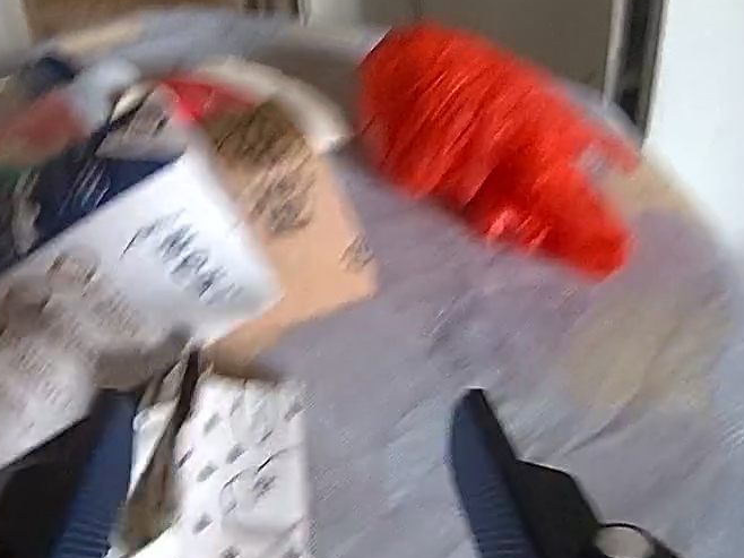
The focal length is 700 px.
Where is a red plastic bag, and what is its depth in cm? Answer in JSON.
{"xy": [465, 125], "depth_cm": 22.9}
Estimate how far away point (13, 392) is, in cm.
17.1
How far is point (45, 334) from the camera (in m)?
0.165
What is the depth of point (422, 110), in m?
0.240
